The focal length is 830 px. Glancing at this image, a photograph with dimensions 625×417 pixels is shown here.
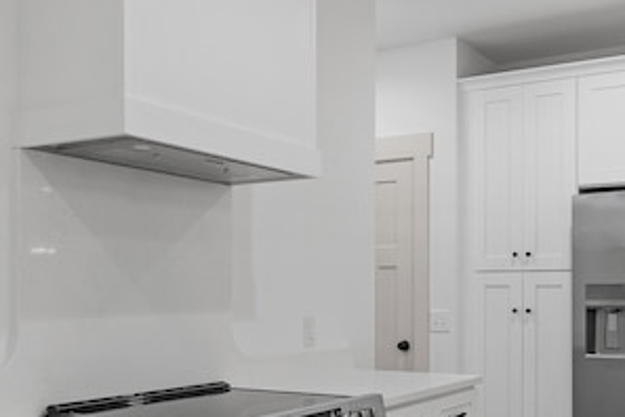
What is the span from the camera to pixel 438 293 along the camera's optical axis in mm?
4812

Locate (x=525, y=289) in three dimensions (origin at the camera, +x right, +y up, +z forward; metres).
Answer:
(1.18, -0.45, 4.58)

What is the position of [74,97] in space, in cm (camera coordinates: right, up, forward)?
(-58, 27, 212)

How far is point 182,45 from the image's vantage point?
2202mm

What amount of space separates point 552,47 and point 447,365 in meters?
2.01

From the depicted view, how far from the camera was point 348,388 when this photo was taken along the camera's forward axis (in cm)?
282

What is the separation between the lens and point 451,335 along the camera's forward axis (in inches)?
187

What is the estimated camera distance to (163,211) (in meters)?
2.64

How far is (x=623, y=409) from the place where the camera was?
4111 mm

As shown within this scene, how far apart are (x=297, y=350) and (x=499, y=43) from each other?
2.57m

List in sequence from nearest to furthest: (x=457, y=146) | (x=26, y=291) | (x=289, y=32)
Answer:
(x=26, y=291), (x=289, y=32), (x=457, y=146)

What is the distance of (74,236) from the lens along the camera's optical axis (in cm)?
234

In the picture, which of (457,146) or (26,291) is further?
(457,146)

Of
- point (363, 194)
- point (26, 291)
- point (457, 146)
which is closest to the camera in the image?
point (26, 291)

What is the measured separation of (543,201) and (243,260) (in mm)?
2159

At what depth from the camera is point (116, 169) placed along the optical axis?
2.48 meters

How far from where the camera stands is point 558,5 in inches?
172

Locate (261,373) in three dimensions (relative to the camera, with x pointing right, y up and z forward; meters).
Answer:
(-0.18, -0.61, 3.02)

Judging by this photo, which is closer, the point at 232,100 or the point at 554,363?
the point at 232,100

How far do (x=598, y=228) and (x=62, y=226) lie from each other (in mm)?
2910

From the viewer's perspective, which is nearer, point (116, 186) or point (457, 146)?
point (116, 186)

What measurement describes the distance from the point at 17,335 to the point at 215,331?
0.80 m

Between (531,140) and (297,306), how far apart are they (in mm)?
1974
